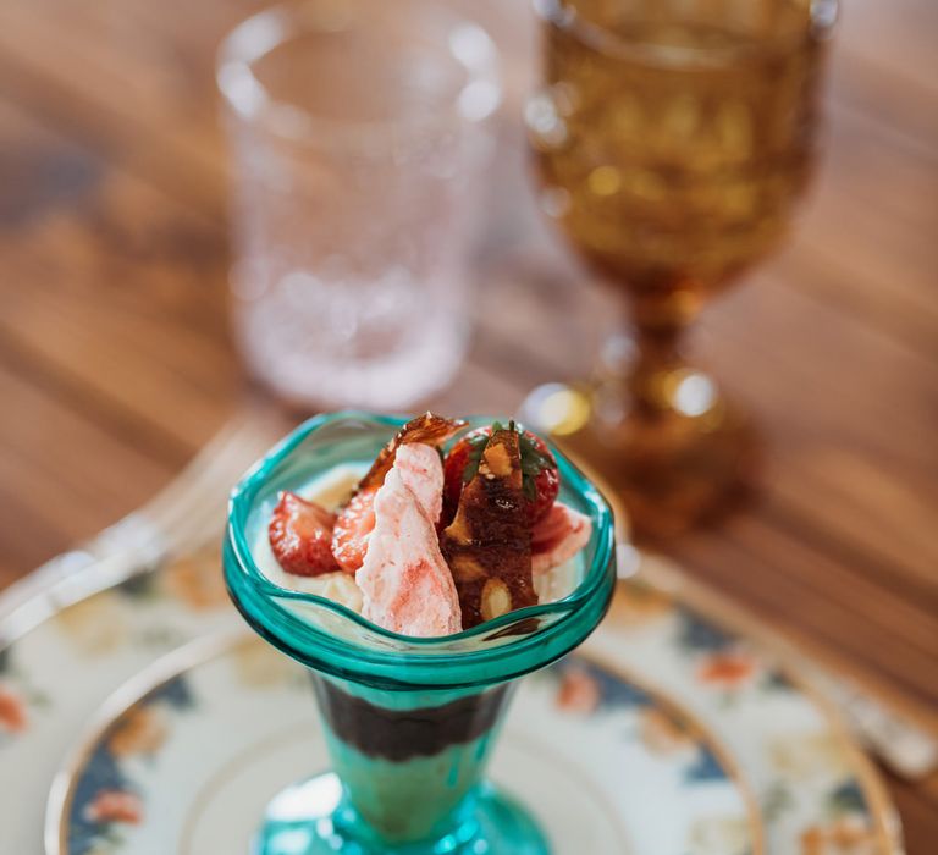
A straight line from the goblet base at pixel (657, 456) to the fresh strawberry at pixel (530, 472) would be 11.4 inches long.
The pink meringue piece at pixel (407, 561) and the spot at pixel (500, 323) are 13.8 inches apart.
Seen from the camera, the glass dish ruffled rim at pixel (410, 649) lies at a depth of 22.9 inches.
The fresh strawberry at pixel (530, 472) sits 23.5 inches from the camera.
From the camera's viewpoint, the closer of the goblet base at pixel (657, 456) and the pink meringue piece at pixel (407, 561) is the pink meringue piece.
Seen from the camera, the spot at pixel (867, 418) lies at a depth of 35.1 inches.
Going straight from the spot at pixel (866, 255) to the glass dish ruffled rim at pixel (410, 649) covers 17.1 inches.
